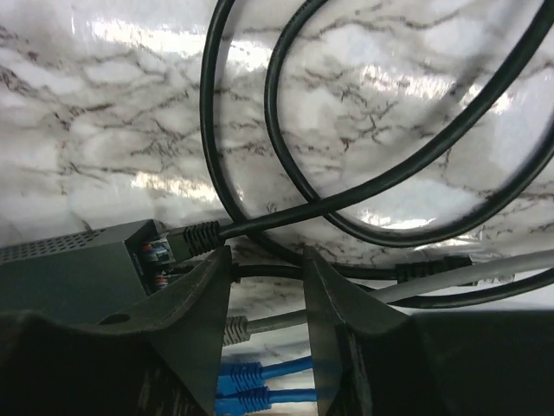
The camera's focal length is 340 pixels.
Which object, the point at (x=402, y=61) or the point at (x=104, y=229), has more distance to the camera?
point at (x=104, y=229)
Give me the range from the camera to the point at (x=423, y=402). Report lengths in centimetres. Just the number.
3.4
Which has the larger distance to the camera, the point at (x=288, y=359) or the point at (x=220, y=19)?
point at (x=288, y=359)
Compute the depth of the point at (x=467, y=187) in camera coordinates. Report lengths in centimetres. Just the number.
13.8
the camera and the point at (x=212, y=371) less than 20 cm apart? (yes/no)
yes
